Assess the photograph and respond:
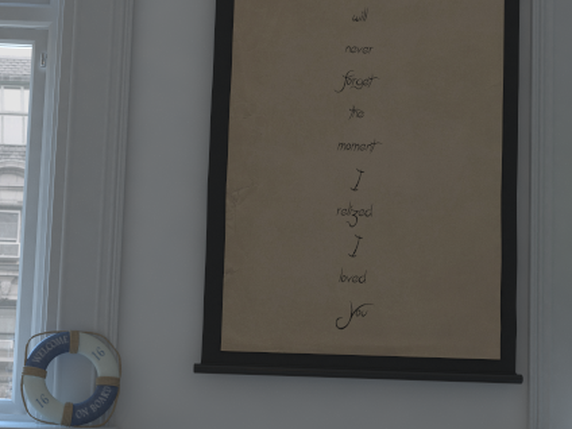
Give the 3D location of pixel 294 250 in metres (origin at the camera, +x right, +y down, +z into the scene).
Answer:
(0.02, 0.09, 2.90)

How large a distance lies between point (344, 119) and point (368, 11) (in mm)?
279

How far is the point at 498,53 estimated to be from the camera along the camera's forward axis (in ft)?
9.76

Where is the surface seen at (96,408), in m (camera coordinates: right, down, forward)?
(-0.44, 0.45, 2.79)

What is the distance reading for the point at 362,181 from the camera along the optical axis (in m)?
2.92

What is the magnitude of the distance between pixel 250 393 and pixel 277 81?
30.0 inches

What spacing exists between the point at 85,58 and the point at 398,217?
2.84 feet

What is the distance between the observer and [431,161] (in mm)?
2935

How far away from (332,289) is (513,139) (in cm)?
58

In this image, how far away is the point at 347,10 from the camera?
9.74ft

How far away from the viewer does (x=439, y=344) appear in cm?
288

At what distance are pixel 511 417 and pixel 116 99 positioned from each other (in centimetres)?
124

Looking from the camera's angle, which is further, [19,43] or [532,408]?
[19,43]

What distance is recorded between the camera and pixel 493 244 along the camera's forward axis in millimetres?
2919

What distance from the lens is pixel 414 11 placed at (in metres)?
2.98

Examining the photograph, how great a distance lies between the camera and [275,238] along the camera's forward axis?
2.90 meters

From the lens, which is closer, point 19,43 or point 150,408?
point 150,408

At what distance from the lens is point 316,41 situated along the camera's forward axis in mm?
2956

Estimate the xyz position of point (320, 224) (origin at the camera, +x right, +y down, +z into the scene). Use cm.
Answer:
(8, 2, 290)

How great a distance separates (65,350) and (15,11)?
887 mm
